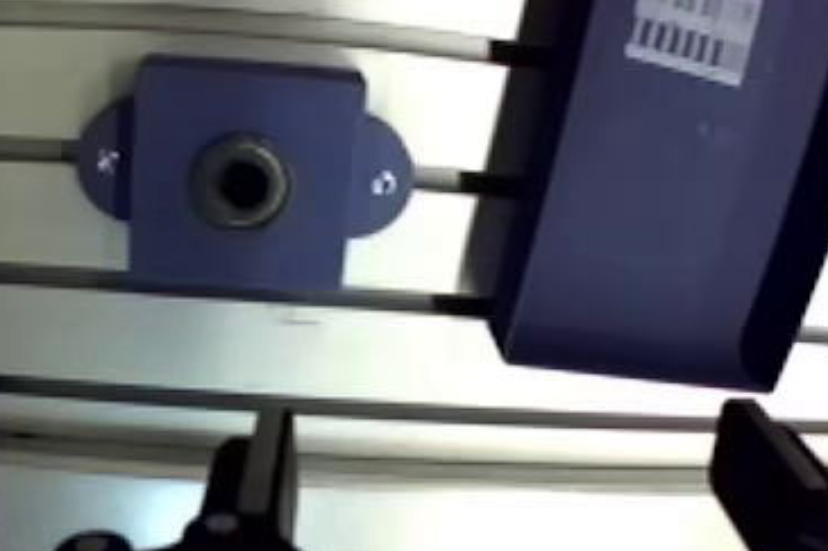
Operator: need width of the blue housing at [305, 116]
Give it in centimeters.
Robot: About 8 cm across.
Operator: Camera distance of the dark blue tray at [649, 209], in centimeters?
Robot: That's 32 cm.
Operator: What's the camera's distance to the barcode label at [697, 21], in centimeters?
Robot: The camera is 28 cm from the barcode label at [697, 21].
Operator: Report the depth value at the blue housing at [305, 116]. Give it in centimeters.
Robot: I'd say 28 cm.
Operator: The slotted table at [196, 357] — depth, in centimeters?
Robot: Estimated at 34 cm.
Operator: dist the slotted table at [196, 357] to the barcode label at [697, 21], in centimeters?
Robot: I'd say 23 cm.
